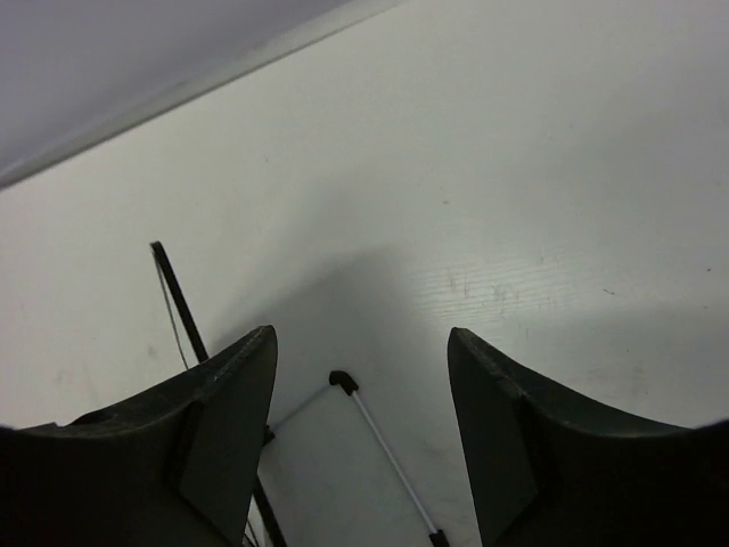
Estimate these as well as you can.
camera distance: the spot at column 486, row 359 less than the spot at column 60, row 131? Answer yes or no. yes
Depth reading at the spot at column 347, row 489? 13.8 inches
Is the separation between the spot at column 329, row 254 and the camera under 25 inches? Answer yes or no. yes
